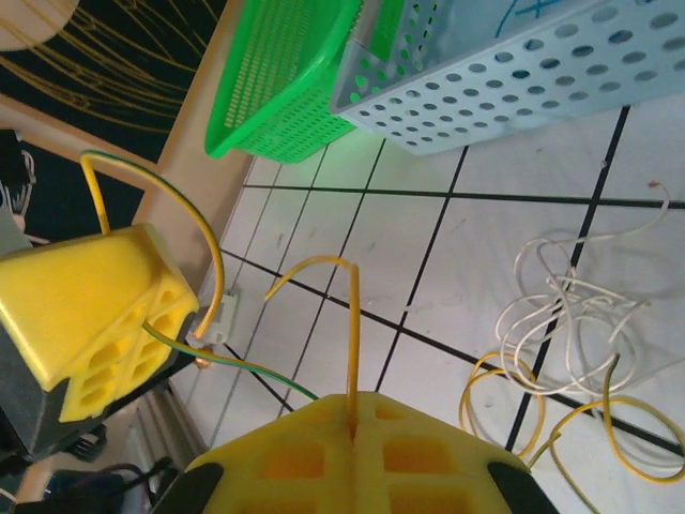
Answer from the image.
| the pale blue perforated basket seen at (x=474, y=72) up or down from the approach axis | up |
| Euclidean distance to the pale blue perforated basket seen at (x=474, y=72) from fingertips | 7.5 inches |
